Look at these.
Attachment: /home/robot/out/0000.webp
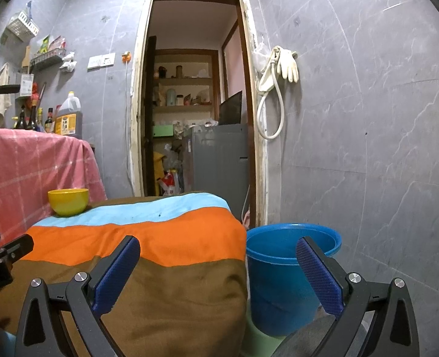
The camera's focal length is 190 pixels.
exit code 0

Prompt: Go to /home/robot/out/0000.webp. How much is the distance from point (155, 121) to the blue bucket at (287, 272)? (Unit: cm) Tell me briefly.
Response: I get 217.6 centimeters.

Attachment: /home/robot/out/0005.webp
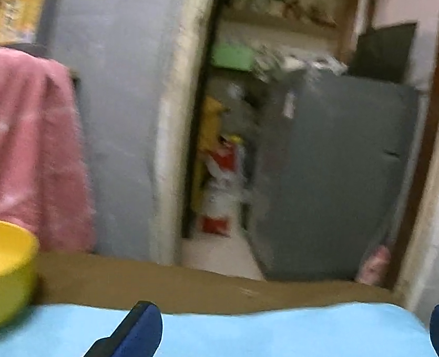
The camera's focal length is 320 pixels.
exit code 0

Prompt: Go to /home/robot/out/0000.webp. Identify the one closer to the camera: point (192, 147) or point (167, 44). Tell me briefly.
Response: The nearer one is point (192, 147).

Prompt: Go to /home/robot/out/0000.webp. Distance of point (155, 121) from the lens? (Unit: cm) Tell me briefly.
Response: I'd estimate 209.2 centimeters.

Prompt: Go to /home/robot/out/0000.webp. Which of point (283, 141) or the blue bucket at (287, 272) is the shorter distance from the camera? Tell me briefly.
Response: The blue bucket at (287, 272), I think.

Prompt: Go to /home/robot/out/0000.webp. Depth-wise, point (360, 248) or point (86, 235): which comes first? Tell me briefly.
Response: I'd say point (86, 235).

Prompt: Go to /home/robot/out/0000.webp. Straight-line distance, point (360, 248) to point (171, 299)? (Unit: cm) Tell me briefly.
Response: 70.5 centimeters

